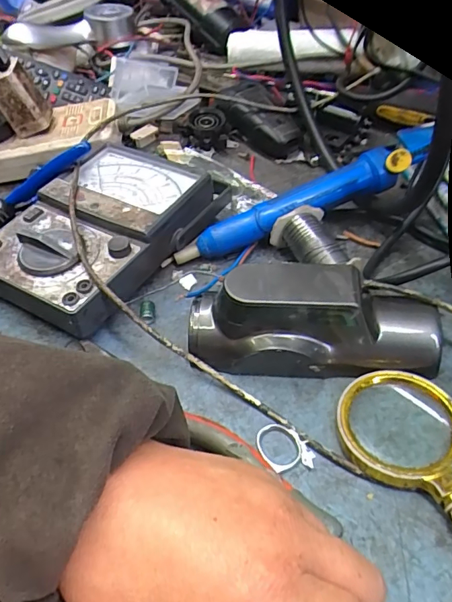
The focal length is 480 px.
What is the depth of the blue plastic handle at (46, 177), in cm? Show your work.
Endpoints: (7, 205), (87, 141)
Real span ≈ 8.6 cm
Span in the image = √((87 − 7)² + (205 − 141)²) = 102 px
Distance from the camera = focal length × real span ÷ span in the image = 480 × 8.6 ÷ 102 = 40.5 cm
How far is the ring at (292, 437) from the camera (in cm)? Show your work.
Endpoints: (269, 423), (309, 469)
Real span ≈ 3.4 cm
Span in the image = √((309 − 269)² + (469 − 423)²) = 61 px
Distance from the camera = focal length × real span ÷ span in the image = 480 × 3.4 ÷ 61 = 26.8 cm
